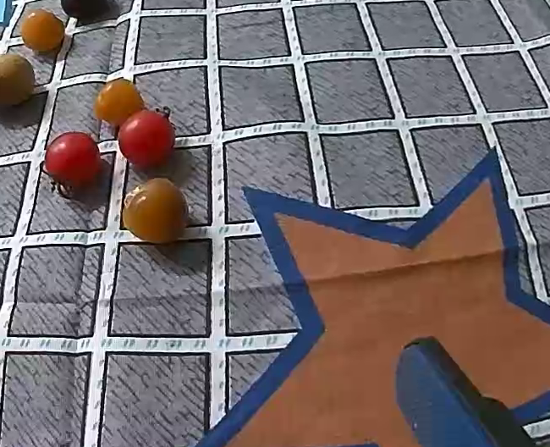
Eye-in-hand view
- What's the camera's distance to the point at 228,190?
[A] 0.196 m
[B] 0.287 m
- [A] 0.196 m
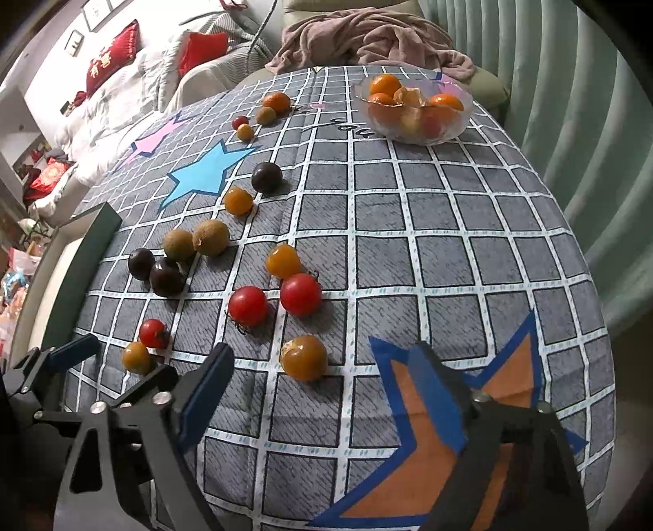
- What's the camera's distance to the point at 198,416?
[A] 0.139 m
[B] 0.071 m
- [B] 0.071 m
